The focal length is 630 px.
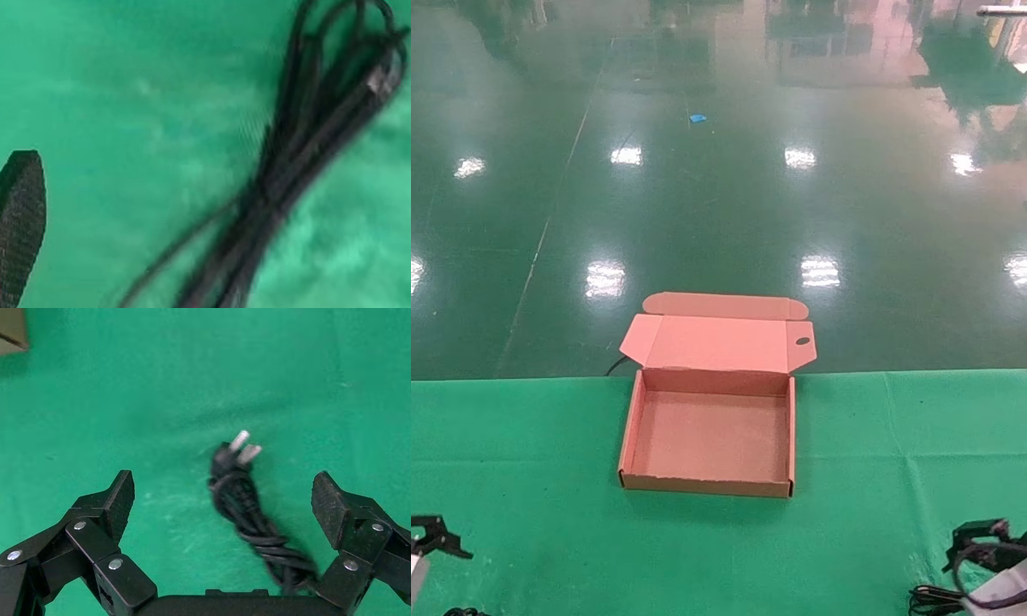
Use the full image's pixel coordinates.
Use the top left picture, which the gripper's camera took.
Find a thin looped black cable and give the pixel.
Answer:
[307,152]

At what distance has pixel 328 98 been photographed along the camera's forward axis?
213 millimetres

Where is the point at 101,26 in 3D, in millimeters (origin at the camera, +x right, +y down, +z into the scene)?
(-33, -41, 200)

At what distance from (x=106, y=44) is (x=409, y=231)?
0.422 ft

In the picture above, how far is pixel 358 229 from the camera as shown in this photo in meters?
0.232

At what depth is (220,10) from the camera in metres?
0.203

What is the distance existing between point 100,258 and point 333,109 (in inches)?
3.80

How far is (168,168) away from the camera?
8.57 inches

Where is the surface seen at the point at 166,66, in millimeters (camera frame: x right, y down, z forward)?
(-13, -29, 207)

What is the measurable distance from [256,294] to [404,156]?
73 mm

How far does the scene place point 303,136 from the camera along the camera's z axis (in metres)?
0.216

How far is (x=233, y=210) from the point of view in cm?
22.4

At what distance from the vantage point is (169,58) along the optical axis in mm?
206

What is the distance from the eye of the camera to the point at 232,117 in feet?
0.704

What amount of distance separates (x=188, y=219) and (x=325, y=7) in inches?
3.37
